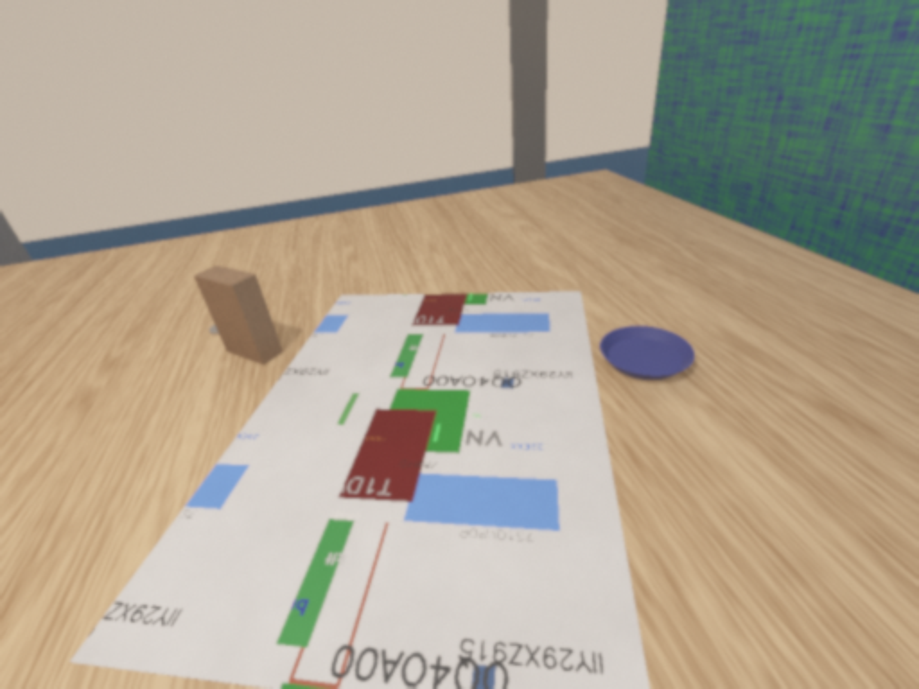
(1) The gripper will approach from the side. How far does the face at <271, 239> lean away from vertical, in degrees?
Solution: 90°
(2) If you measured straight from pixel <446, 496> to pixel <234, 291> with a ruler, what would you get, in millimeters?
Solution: 193 millimeters
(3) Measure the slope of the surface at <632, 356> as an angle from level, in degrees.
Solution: 0°
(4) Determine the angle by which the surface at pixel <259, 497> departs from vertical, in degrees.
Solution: 90°
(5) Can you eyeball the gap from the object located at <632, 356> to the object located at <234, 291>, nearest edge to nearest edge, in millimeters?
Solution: 226 millimeters
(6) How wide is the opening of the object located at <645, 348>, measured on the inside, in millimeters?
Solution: 54 millimeters
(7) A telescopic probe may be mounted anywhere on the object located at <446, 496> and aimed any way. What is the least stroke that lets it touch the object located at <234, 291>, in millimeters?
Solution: 12 millimeters
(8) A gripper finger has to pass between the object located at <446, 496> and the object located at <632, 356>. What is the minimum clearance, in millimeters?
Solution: 8 millimeters
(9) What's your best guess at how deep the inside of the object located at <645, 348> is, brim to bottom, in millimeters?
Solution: 7 millimeters
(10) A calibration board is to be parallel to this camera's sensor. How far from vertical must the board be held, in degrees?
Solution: 33°
